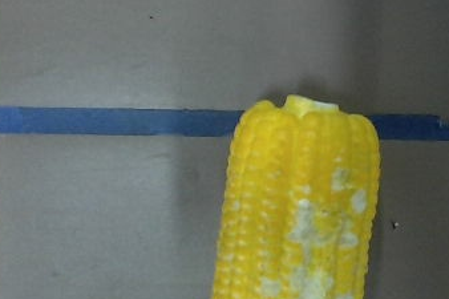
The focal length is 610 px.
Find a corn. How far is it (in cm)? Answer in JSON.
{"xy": [306, 161], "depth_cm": 17.9}
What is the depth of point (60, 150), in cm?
21.6
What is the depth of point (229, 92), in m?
0.218
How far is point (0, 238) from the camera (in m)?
0.217
